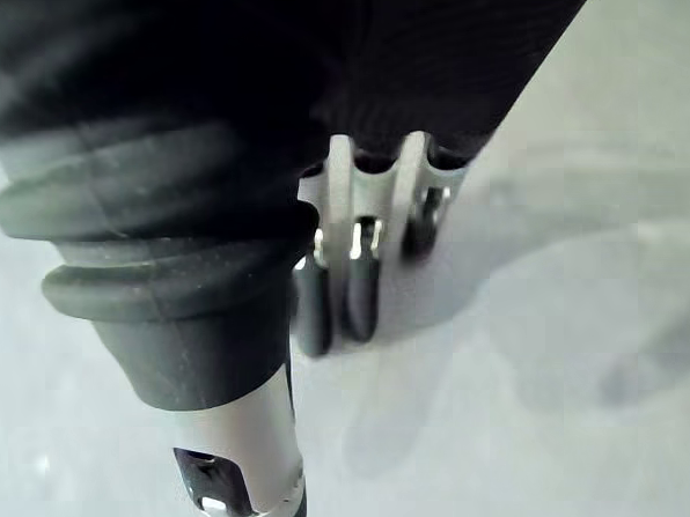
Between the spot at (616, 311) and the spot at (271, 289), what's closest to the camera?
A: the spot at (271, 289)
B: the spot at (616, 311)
A: the spot at (271, 289)
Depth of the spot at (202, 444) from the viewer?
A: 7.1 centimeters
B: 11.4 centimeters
A: 7.1 centimeters
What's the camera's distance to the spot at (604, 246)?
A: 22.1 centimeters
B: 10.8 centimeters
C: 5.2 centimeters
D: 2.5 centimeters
A: 22.1 centimeters
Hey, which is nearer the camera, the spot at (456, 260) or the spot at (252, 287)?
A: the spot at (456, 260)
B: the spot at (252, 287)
B: the spot at (252, 287)
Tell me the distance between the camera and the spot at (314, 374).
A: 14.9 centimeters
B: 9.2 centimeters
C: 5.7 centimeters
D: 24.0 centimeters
A: 14.9 centimeters
